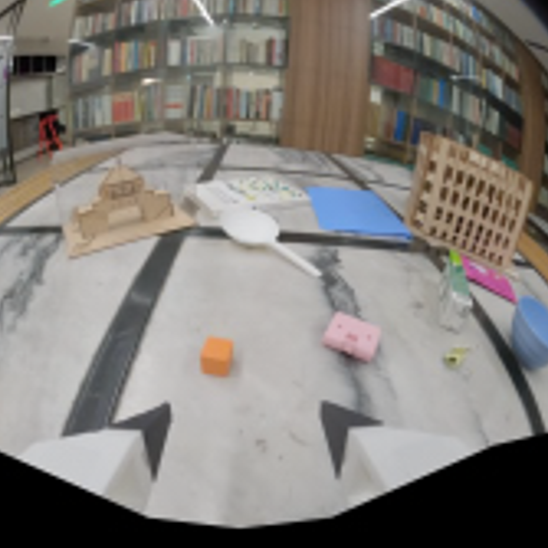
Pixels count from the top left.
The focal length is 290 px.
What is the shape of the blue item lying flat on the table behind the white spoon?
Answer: Flat and roughly rectangular
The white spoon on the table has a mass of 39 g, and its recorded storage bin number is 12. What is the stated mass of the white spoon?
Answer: The stated mass of the white spoon is 39 g.
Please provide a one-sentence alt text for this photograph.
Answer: A two-fingered gripper faces a marbled table holding assorted small objects, with bookshelves in the background.
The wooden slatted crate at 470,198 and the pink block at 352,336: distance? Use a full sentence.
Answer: Between the wooden slatted crate at 470,198 and the pink block at 352,336, the distance is 21.3 in.
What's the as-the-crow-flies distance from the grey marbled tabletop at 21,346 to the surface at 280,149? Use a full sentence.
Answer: From the grey marbled tabletop at 21,346 to the surface at 280,149 it is 61.0 in.
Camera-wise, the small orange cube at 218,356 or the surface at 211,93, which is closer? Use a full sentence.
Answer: Between the surface at 211,93 and the small orange cube at 218,356, the nearer to the camera turns out to be the small orange cube at 218,356.
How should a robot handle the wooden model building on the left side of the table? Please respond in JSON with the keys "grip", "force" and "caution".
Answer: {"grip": "hold it by its flat base", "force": "gentle", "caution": "avoid pressing on the thin upper parts, which may break or come loose"}
